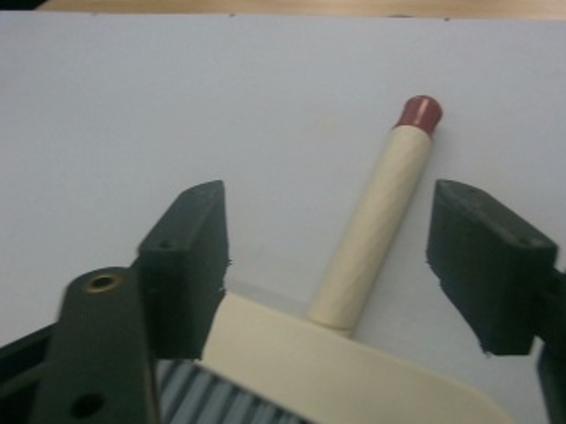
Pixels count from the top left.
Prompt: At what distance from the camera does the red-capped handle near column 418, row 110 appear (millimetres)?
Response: Approx. 210 millimetres.

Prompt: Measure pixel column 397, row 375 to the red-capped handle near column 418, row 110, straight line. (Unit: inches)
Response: Approx. 6 inches.

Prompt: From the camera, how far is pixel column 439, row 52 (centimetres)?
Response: Approx. 27 centimetres.

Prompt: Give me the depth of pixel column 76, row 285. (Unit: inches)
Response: Approx. 3 inches.

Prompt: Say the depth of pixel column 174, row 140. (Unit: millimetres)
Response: Approx. 277 millimetres.

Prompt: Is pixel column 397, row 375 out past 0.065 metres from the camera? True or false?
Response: True.

